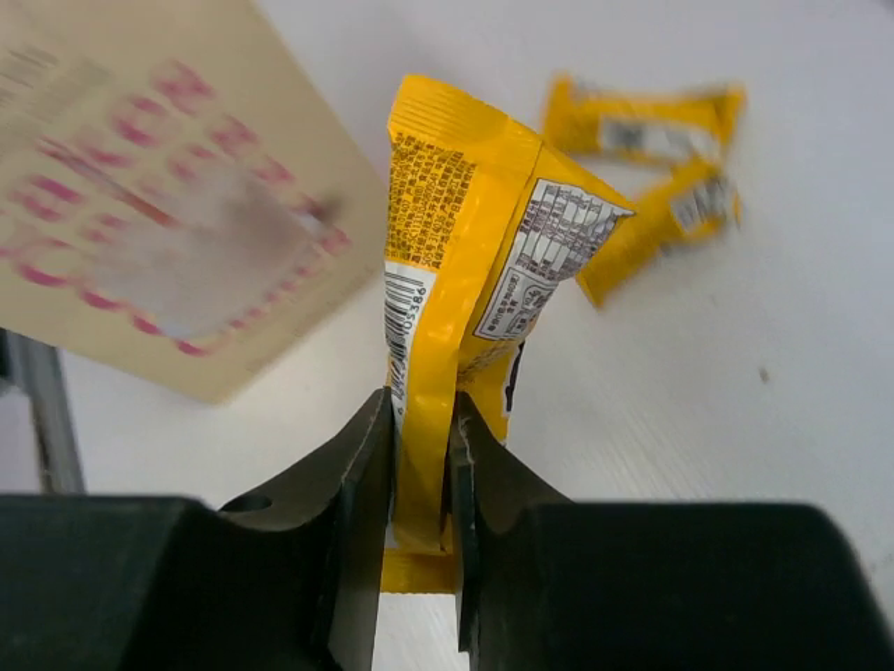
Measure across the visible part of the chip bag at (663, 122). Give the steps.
Physical span ~ 12.4 cm
Endpoints: (545, 117), (734, 126)
Span in pixels = sqrt((734 - 545)**2 + (126 - 117)**2) = 189 px
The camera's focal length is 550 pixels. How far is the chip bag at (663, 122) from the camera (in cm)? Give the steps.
Depth = focal length * physical span / span in pixels = 550 * 12.4 / 189 = 36.1 cm
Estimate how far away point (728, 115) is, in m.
0.358
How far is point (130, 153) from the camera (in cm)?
25.6
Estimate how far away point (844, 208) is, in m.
0.334
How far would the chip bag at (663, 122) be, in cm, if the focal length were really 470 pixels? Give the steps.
Depth = focal length * physical span / span in pixels = 470 * 12.4 / 189 = 30.8 cm
